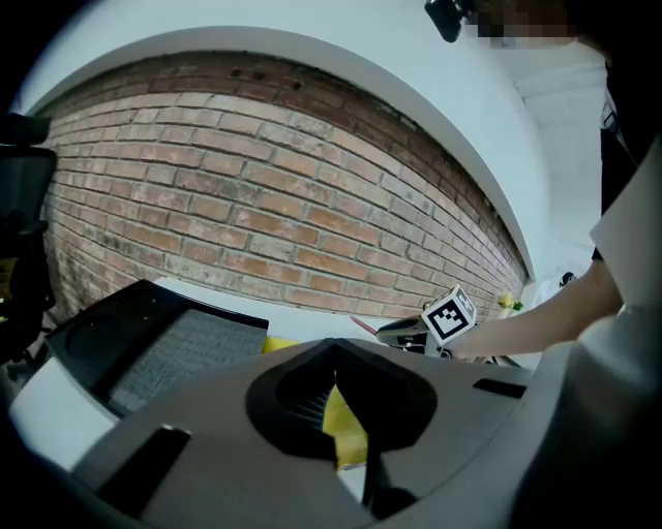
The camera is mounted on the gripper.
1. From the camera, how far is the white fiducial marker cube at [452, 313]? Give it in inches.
8.1 inches
